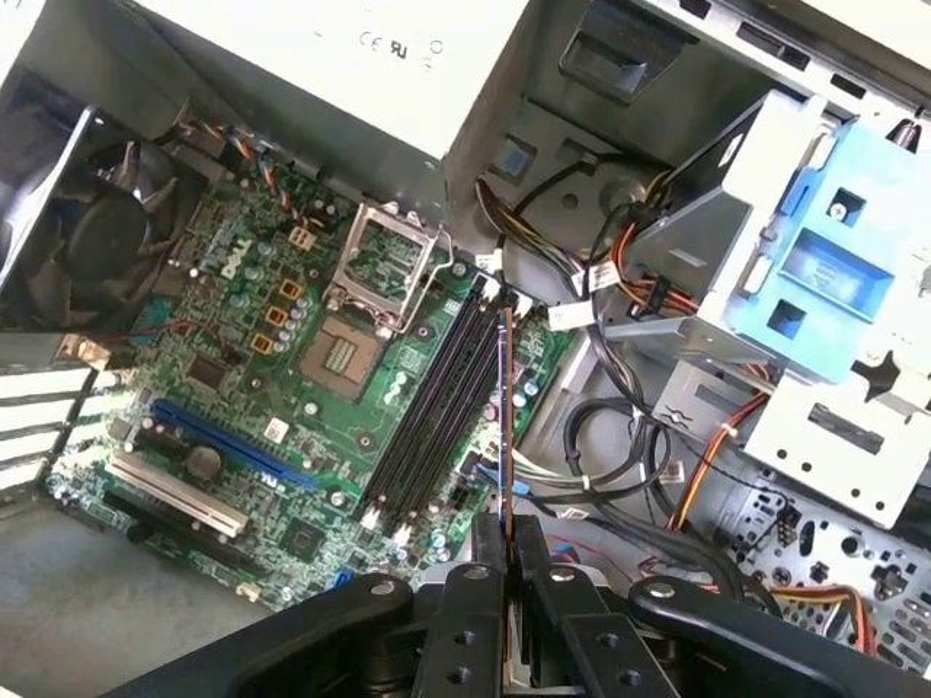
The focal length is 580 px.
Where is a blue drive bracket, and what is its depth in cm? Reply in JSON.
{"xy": [837, 262], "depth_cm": 19.9}
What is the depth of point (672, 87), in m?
0.252
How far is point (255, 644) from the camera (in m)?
0.088
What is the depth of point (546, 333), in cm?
34.7
